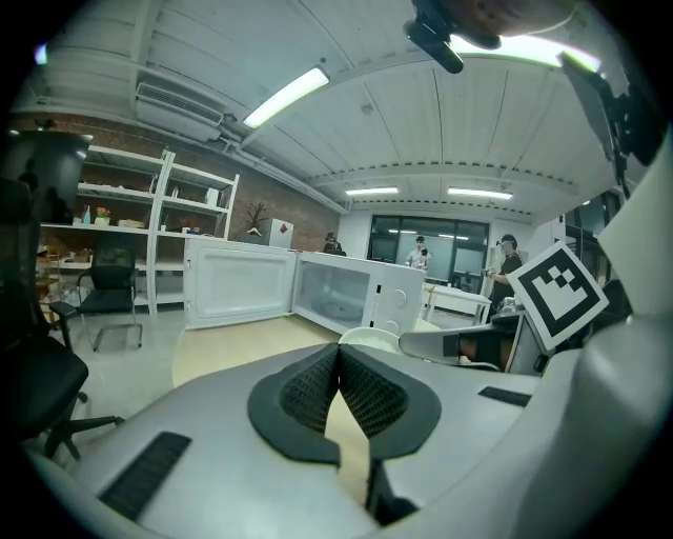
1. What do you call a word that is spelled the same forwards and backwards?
It is called a palindrome.
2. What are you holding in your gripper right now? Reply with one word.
Nothing
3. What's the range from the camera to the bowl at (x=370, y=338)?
0.19m.
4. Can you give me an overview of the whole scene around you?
You are in a bright indoor workspace with a white ceiling, long lights and a brick wall lined with white shelves. In front of your gripper, an open white microwave sits on a pale table, with a black-and-white square marker off to the right. Black chairs stand on the left, and some people are in the background near a large window.
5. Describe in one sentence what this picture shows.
A fisheye view over a gripper's dark textured fingers shows a white microwave with its door open on a table in a large room with shelves, chairs and a few people.
